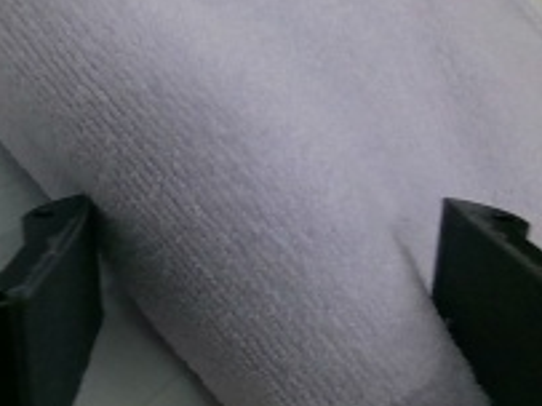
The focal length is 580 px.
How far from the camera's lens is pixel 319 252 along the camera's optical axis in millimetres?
80

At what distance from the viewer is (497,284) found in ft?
0.27

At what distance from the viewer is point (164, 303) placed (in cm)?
8.1

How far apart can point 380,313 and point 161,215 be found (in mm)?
33

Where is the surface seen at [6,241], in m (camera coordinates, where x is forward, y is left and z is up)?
(0.101, 0.048, -0.007)

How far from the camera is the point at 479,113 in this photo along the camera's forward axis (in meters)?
0.17

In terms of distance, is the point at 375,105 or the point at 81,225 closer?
the point at 81,225

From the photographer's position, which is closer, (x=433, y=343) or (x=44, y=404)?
(x=44, y=404)

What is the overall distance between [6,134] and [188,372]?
0.05m

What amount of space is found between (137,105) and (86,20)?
1.4 centimetres

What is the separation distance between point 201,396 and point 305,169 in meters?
0.05

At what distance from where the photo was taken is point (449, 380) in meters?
0.08

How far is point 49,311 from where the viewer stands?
0.06 metres

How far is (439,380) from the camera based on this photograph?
0.08m

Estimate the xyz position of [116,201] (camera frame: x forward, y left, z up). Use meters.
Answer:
(0.078, 0.021, 0.000)

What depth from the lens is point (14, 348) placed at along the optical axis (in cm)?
5.8

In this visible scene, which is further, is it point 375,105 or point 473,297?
point 375,105
